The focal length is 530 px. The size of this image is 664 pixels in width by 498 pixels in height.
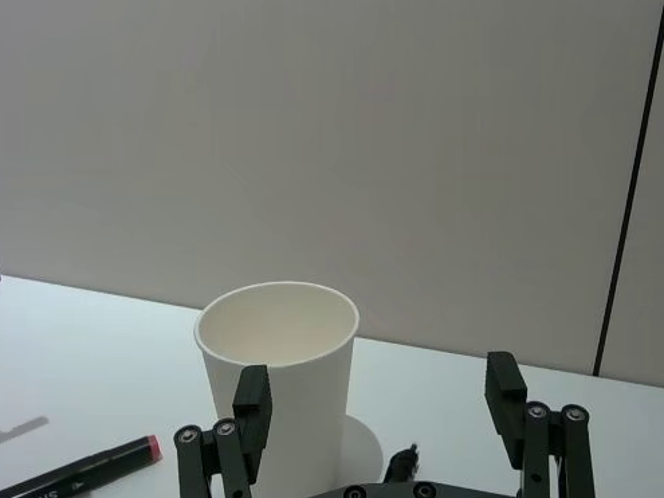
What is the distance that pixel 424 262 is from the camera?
433 millimetres

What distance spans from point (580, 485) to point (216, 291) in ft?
1.390

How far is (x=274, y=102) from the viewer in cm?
41.8

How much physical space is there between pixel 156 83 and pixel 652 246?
0.412 metres

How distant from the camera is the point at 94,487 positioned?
33.2 cm

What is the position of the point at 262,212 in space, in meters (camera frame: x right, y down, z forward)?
(-0.060, -0.032, 0.462)

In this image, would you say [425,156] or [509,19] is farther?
[425,156]

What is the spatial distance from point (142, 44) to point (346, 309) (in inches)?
11.48

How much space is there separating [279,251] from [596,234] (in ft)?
0.851

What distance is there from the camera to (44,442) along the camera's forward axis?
1.234ft

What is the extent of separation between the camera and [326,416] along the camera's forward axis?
285 mm

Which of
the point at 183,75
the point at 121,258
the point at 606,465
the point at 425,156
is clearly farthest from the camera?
the point at 121,258

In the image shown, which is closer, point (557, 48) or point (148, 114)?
point (557, 48)

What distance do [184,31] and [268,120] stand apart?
9.6cm

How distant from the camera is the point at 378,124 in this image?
0.399m

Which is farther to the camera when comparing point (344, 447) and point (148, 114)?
point (148, 114)

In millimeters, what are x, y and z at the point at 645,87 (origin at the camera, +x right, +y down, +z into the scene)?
(208, -106, 330)

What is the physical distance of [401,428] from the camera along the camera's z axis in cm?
37.2

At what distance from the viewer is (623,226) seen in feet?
1.221

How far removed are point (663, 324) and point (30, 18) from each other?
1.893 feet

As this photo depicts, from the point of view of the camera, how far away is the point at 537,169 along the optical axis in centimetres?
37.4

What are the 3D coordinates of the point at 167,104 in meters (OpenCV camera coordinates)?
(-0.139, -0.123, 0.449)

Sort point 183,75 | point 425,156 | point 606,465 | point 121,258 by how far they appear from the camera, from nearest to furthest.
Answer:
point 606,465, point 425,156, point 183,75, point 121,258
